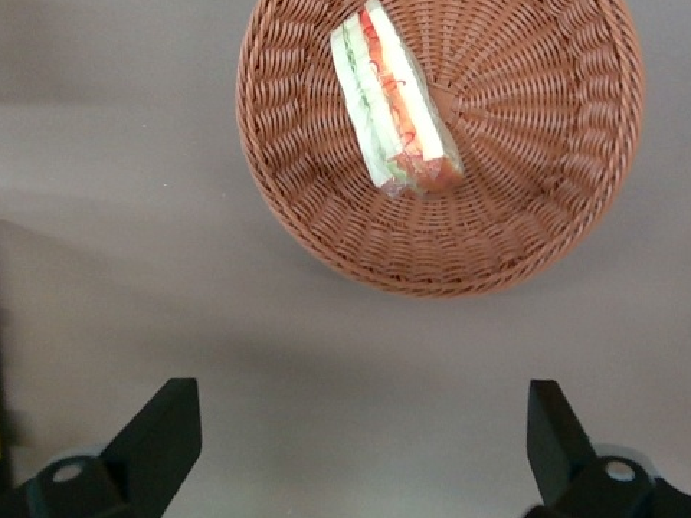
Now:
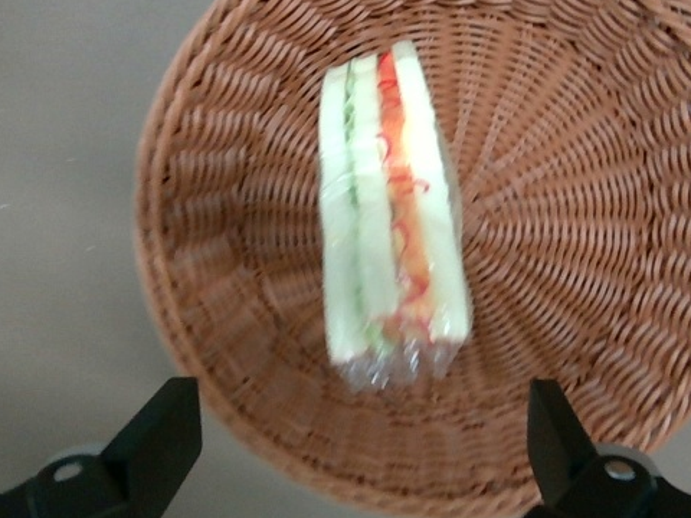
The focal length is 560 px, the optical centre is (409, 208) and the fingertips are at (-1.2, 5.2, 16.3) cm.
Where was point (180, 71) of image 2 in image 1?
[245, 62]
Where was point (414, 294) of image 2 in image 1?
[409, 140]
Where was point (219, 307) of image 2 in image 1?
[313, 201]
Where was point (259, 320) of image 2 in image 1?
[340, 205]
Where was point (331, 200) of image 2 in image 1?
[353, 106]
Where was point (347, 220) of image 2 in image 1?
[364, 114]
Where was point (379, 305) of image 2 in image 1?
[391, 151]
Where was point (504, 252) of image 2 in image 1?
[479, 114]
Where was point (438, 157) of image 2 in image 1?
[407, 64]
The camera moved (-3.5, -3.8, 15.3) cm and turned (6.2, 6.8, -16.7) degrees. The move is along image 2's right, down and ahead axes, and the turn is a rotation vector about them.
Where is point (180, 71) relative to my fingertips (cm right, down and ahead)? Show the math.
Match in image 1: (245, 62)
Lens distortion: small
Corrected for the turn = (245, 62) rotated by (-6.2, -6.8, 16.7) degrees = (218, 70)
Parallax in x = 218 - 180 = 38 px
Pixels from centre = 218 - 409 = -191 px
Depth = (focal length · move right - pixels from centre · move ahead) / parallax = (560 · (-3.5) - (-191) · 15.3) / 38 = (-1960 - (-2922.3)) / 38 = 962.3 / 38 = 25.3 cm
Right of the camera = (x - centre x) · depth / focal length = (180 - 409) · 25.3 / 560 = -10.3 cm
Down from the camera = (y - centre y) · depth / focal length = (71 - 208) · 25.3 / 560 = -6.2 cm
From the fingertips = (right, down, depth) - fingertips = (-10.3, -6.2, 25.3) - (-1.2, 5.2, 16.3) = (-9.1, -11.4, 9.0) cm
Between the fingers? no
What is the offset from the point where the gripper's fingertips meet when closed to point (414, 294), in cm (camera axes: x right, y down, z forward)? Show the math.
Match in image 1: (409, 140)
Lens distortion: small
Corrected for the turn = (409, 140) rotated by (-6.2, -6.8, 16.7) degrees = (354, 193)
Parallax in y = 193 - 294 = -101 px
Pixels from centre = 193 - 208 = -15 px
Depth = (focal length · move down - pixels from centre · move ahead) / parallax = (560 · (-3.8) - (-15) · 15.3) / (-101) = (-2128 - (-229.5)) / (-101) = -1898.5 / (-101) = 18.8 cm
Right of the camera = (x - centre x) · depth / focal length = (414 - 409) · 18.8 / 560 = 0.2 cm
Down from the camera = (y - centre y) · depth / focal length = (294 - 208) · 18.8 / 560 = 2.9 cm
From the fingertips = (right, down, depth) - fingertips = (0.2, 2.9, 18.8) - (-1.2, 5.2, 16.3) = (1.4, -2.3, 2.5) cm
Between the fingers? no
